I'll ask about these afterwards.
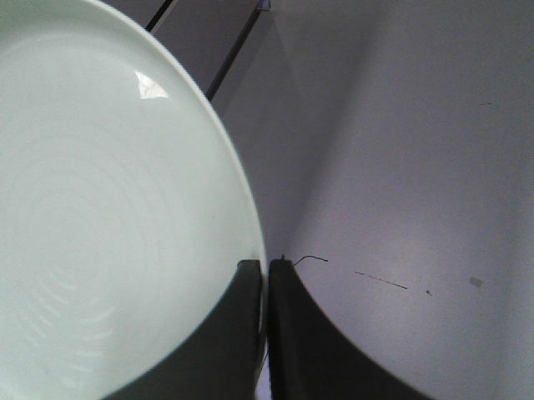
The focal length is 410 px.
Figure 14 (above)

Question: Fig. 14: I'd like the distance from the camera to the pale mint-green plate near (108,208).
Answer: Around 16.4 centimeters.

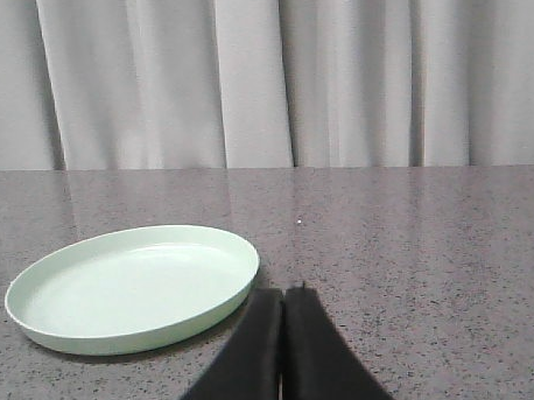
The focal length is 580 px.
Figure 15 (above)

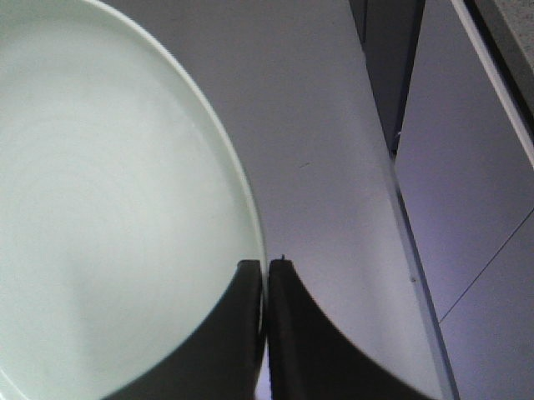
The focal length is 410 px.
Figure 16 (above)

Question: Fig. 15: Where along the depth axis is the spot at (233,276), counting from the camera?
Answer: Around 46.3 centimeters.

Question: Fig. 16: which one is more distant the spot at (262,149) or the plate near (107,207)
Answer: The spot at (262,149).

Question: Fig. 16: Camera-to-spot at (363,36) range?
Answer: Around 151.5 centimeters.

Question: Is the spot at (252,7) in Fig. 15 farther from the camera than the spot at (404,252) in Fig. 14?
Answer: No.

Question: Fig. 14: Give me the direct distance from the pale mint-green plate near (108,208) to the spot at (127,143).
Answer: Around 2.7 centimeters.

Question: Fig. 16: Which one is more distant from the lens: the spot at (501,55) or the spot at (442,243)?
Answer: The spot at (442,243).

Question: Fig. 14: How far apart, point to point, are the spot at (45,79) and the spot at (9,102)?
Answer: Around 2.0 centimeters.

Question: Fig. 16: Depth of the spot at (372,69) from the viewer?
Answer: Around 139.6 centimeters.

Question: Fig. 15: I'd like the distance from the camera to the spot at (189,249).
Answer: Around 52.3 centimeters.

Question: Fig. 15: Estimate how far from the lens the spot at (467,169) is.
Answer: Around 76.2 centimeters.

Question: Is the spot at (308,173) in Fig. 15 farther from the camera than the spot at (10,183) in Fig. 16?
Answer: Yes.

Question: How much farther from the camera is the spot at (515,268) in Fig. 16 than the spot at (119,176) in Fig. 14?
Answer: 38.0 centimeters.

